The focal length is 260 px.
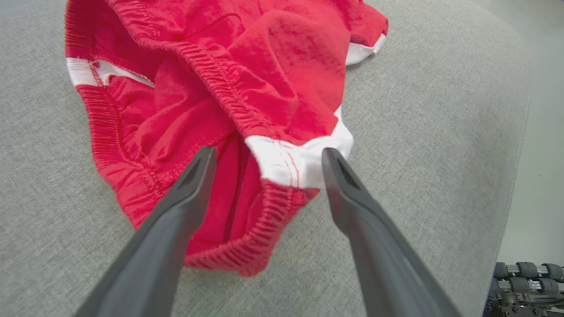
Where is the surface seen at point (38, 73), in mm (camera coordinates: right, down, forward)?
(-177, -61, 162)

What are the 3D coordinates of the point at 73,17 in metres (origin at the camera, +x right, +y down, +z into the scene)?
(-0.123, -0.083, 0.132)

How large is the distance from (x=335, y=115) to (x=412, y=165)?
0.258ft

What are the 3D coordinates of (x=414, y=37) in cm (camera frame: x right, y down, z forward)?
(14.8, -13.7, 28.6)

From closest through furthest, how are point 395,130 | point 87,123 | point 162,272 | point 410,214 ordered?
point 162,272
point 87,123
point 410,214
point 395,130

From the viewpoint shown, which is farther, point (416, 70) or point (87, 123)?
point (416, 70)

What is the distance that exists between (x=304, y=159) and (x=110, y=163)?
0.104 m

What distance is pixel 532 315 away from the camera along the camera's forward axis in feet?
1.192

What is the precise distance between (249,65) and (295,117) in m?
0.038

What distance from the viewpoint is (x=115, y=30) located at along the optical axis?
0.144m

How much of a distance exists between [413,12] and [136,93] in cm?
34.3

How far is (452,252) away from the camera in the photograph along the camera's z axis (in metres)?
0.174

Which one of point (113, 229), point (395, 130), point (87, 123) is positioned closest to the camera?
point (113, 229)

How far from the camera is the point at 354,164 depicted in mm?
179

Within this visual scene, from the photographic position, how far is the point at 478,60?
30.2cm

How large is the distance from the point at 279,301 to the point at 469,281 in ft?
0.409

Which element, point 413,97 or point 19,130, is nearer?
point 19,130

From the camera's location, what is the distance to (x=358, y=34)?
20.7 cm

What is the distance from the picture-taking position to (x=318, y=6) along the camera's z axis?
0.610 ft

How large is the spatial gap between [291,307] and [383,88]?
0.185m

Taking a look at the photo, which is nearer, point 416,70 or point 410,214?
point 410,214

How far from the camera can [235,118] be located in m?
0.105

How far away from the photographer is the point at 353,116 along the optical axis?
0.200m
